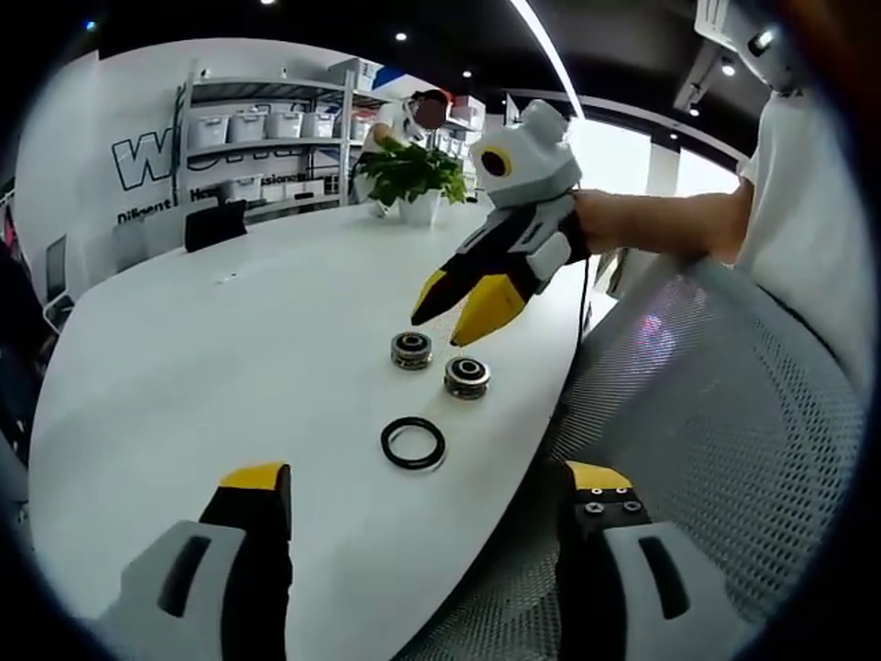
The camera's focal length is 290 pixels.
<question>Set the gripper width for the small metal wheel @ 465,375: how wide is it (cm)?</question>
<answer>approx. 4.0 centimetres</answer>
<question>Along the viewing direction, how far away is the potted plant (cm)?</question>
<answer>approx. 82.3 centimetres</answer>
